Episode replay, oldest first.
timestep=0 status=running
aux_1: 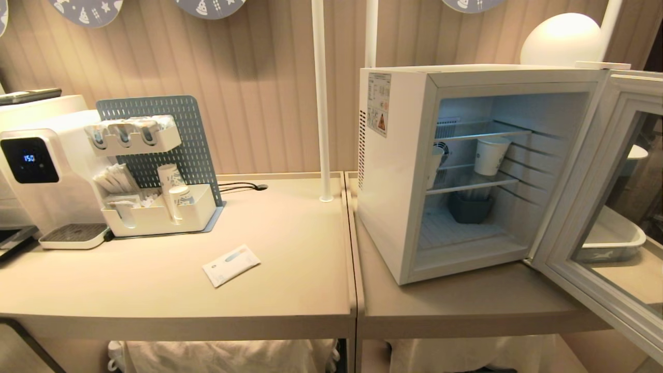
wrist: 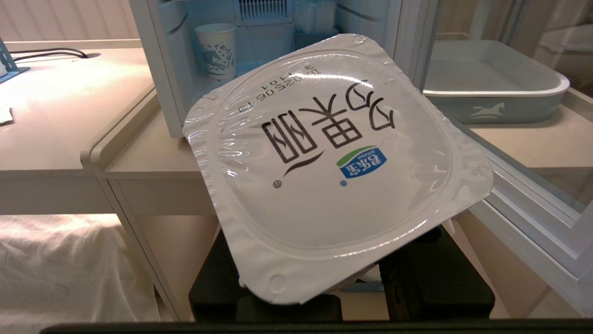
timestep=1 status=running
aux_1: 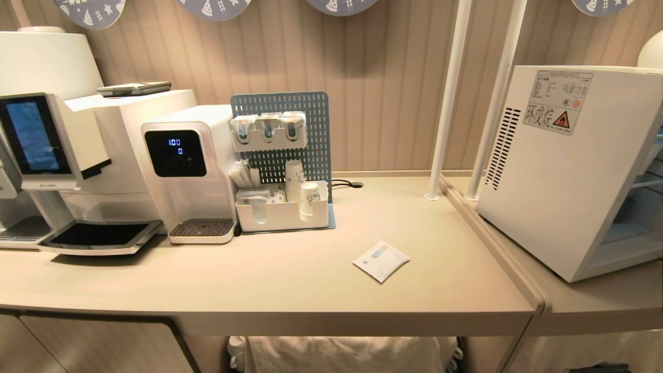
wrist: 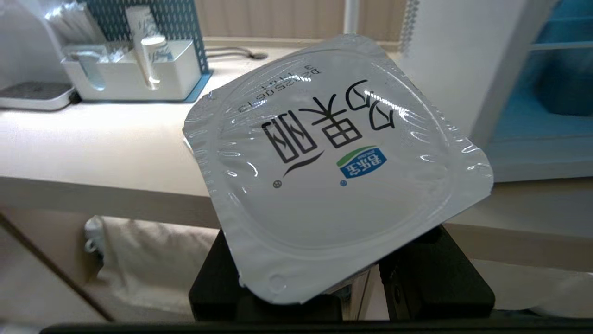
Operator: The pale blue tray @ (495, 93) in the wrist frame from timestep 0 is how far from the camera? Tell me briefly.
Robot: 509 mm or so.
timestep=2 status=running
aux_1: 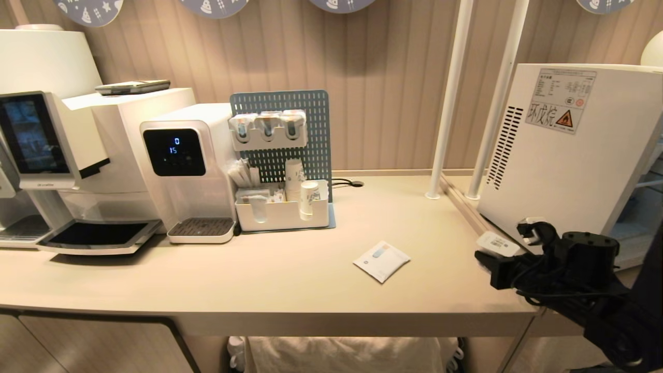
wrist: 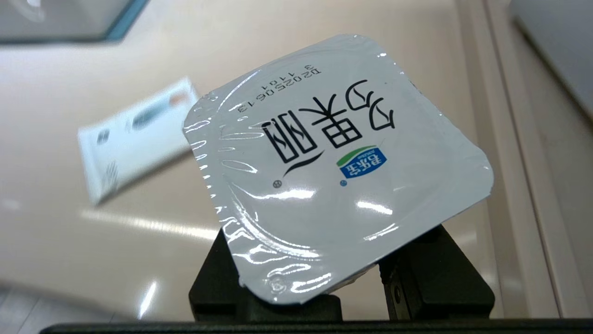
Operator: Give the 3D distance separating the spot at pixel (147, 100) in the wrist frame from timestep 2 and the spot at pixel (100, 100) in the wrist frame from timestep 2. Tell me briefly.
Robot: Approximately 65 mm.
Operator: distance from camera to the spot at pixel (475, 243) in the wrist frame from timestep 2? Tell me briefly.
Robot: Depth: 211 mm.
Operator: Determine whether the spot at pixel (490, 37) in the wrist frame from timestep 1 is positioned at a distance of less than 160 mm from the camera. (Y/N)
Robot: N
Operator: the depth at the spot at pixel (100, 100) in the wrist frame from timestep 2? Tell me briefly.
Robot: 346 mm or so.
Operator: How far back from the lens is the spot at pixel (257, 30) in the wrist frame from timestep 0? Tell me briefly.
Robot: Somewhere near 622 mm.
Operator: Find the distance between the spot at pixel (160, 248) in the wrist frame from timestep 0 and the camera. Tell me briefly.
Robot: Somewhere near 631 mm.
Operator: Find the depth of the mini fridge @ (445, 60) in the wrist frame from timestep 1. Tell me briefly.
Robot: About 467 mm from the camera.
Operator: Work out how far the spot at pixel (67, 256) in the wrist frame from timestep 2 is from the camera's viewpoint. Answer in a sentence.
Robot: It's 242 mm away.
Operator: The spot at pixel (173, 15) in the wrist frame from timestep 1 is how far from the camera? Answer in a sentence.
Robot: That's 748 mm.
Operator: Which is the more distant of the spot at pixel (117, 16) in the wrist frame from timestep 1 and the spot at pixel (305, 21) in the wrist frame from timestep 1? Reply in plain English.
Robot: the spot at pixel (305, 21) in the wrist frame from timestep 1
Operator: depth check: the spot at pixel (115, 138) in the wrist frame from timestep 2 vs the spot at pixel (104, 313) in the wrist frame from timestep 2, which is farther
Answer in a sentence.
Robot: My answer is the spot at pixel (115, 138) in the wrist frame from timestep 2.
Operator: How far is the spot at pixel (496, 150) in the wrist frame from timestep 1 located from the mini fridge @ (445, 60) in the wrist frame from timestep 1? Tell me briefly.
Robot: Roughly 168 mm in a straight line.
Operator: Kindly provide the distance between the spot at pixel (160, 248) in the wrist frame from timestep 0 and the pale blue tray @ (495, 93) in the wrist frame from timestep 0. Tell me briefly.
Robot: Just about 695 mm.
